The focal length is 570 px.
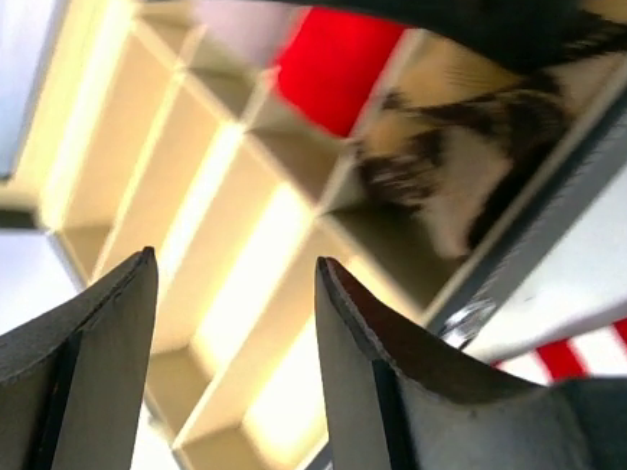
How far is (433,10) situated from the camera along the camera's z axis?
15.6cm

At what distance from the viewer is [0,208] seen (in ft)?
1.219

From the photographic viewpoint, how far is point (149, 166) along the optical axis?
313 mm

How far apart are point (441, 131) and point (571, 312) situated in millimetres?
89

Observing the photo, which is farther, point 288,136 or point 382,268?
point 288,136

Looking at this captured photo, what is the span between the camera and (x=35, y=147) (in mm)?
360

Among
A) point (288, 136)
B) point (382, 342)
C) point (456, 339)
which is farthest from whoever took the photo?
point (288, 136)

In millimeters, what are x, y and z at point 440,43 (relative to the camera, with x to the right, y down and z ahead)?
(43, -65, 192)

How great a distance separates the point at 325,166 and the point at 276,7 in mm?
72

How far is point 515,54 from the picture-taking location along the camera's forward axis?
17.2cm

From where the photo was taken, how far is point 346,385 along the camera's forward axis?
0.100m

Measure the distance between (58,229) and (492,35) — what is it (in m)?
0.321

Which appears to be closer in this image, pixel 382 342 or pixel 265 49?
pixel 382 342

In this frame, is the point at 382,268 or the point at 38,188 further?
the point at 38,188

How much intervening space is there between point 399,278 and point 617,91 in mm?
94

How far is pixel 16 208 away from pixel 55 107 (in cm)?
8.4

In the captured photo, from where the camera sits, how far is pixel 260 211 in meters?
0.305

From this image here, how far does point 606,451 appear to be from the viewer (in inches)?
1.35

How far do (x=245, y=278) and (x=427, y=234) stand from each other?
0.117 meters

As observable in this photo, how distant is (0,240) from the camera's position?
1.224 feet

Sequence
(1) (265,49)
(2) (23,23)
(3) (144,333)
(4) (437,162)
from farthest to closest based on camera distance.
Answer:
1. (2) (23,23)
2. (1) (265,49)
3. (4) (437,162)
4. (3) (144,333)

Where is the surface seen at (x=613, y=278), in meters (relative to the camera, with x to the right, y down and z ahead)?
(0.104, 0.015, 0.207)

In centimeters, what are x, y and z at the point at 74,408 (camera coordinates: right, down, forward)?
(-3.6, 2.6, 8.2)
